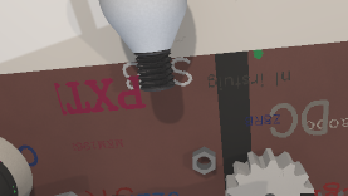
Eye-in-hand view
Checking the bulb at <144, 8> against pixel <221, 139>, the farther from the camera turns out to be pixel <221, 139>.
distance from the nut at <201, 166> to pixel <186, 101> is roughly 1.5 in
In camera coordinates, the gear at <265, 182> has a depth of 6.0 in.
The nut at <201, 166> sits 6.6 in from the camera.
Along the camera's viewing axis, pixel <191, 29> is 6.0 in out.
